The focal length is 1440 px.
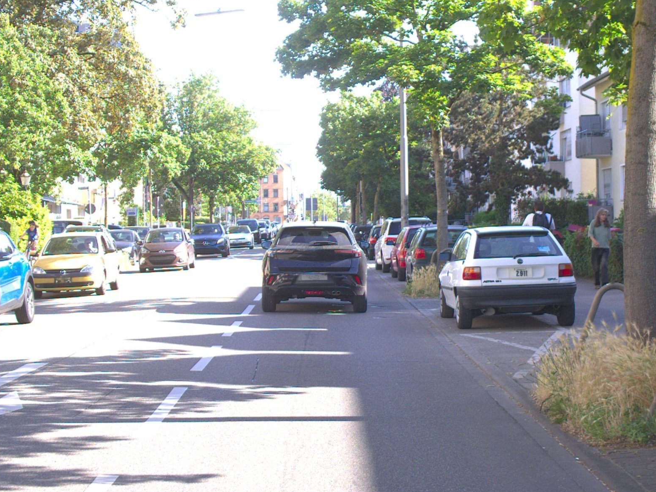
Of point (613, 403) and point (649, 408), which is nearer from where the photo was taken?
point (649, 408)

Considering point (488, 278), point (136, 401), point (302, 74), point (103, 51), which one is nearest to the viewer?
point (136, 401)

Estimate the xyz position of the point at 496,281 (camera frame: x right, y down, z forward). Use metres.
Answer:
(2.28, 0.48, 19.46)

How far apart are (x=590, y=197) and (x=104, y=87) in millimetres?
32768

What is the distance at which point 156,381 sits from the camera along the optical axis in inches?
527

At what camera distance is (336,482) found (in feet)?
28.0

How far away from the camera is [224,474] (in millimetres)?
8722

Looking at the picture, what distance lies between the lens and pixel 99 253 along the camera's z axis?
106ft

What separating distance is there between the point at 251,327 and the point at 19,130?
48.5 ft

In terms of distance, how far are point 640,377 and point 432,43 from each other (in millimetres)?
19513

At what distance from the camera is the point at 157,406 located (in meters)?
11.8

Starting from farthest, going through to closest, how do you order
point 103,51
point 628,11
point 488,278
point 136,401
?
point 103,51 → point 488,278 → point 628,11 → point 136,401

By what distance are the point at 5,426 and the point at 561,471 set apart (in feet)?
13.3

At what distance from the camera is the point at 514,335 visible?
1901 cm

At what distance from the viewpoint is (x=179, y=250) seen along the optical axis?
48.5 m

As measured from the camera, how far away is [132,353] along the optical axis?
1626cm

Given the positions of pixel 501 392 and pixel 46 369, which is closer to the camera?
pixel 501 392

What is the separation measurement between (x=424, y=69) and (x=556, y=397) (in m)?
15.0

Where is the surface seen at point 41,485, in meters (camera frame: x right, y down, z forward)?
(-1.62, 1.35, 8.16)

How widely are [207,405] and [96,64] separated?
32220mm

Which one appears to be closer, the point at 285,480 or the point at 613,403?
the point at 285,480

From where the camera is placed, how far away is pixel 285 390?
12.9 metres

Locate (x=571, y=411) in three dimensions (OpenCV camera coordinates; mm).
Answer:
(1840, 1245, 10904)
